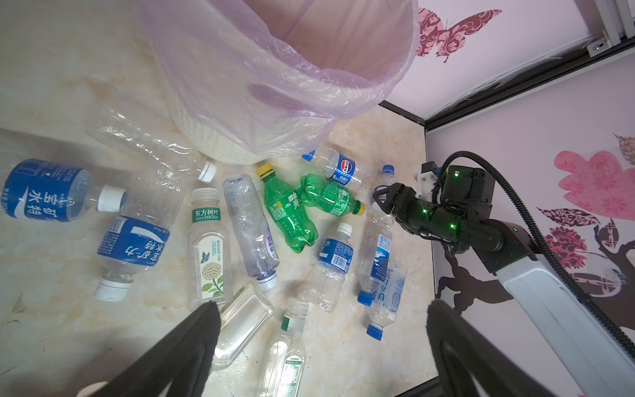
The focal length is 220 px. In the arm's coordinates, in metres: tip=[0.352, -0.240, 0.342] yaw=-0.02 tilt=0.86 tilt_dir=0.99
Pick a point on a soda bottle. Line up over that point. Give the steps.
Soda bottle: at (283, 204)
Going straight down, the gripper lands at: (219, 267)
Gap right in the picture ≈ 0.094 m
Gap up in the picture ≈ 0.092 m
Picture right, in the arm's axes = (cos(yaw), sin(yaw)) = (cos(-0.02), sin(-0.02)) = (1.000, -0.020)
Picture up, in the arm's axes = (-sin(yaw), cos(yaw)) = (0.020, 1.000)
Move = gap right × picture right + gap up × picture up = 0.094 × (1.000, -0.020) + 0.092 × (0.020, 1.000) = (0.096, 0.090) m
Goal = tip + move = (0.352, -0.240) + (0.096, 0.090) = (0.448, -0.150) m
Length of the move = √(0.096² + 0.090²) = 0.132 m
Lined up before the move (within 0.02 m)? 0.132 ≥ 0.02, so no
